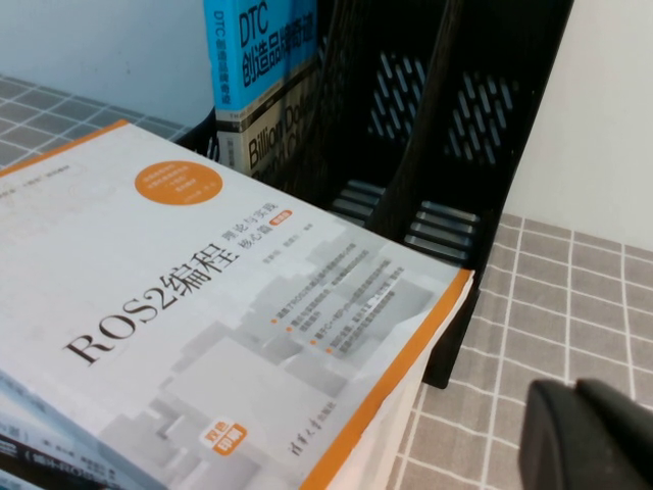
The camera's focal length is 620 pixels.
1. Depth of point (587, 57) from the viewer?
Approx. 0.517 meters
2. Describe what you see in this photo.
A white paperback with orange edging and Chinese text lies in the foreground, with other books partly visible at the lower left. Behind it, a black slatted holder has a couple of books standing in it, one of them with a bright blue spine. Everything rests on a grey surface with a white grid pattern, with a pale wall behind and a dark, blurry object at the lower right.
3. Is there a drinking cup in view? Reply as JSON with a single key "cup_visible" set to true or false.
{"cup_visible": false}
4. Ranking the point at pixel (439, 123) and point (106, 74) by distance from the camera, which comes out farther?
Point (106, 74)
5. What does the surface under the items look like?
Grey with a white grid pattern
